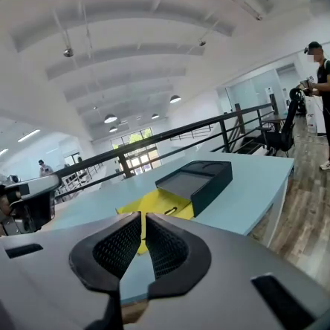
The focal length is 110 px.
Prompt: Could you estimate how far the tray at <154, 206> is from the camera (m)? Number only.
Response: 0.43

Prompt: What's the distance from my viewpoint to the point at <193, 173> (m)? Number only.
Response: 0.48

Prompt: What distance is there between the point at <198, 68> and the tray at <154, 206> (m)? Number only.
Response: 5.50

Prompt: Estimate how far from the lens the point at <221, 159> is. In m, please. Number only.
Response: 0.71

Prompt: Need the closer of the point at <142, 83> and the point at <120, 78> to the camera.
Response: point at <120, 78>

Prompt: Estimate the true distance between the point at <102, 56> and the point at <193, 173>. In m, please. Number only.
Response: 3.82

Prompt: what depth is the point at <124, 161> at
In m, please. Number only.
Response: 1.00

